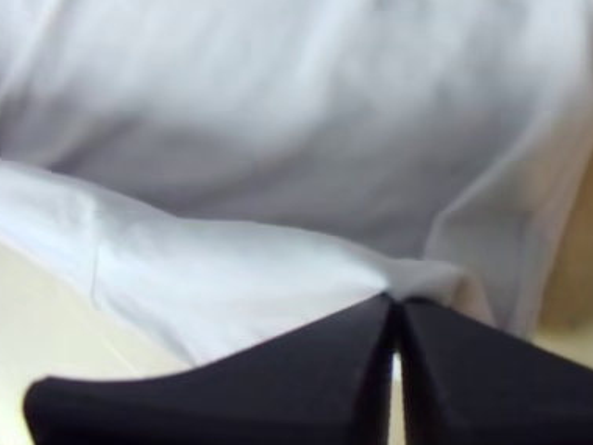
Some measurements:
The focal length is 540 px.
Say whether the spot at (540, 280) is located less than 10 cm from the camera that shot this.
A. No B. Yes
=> A
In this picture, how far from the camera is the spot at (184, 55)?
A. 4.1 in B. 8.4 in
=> B
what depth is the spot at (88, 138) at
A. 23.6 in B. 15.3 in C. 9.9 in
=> C
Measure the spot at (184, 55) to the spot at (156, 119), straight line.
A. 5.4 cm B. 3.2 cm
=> B
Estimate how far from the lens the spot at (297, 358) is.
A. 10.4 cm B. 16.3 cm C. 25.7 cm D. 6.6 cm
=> D
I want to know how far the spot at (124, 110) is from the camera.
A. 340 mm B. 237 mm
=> B
